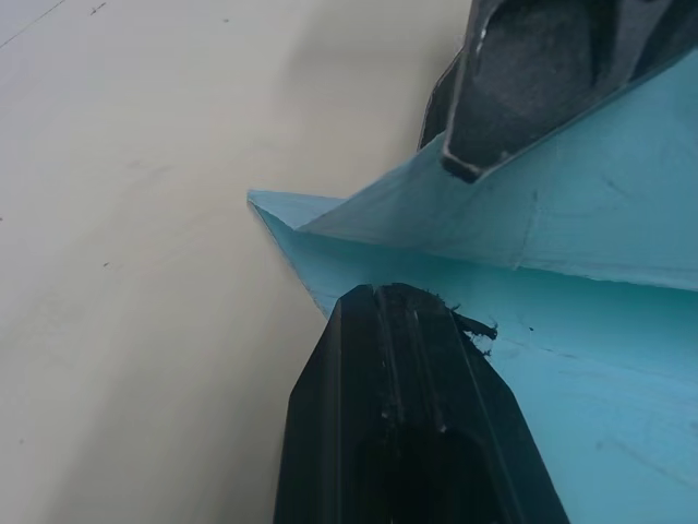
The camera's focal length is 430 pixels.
Tell me the distance between the camera and pixel [274, 127]. In millimeters, please. Digits only.
134
What's the camera depth reading for pixel [371, 369] in millimeters? Digits only.
62
which is deeper pixel [89, 269] or pixel [642, 368]
pixel [89, 269]
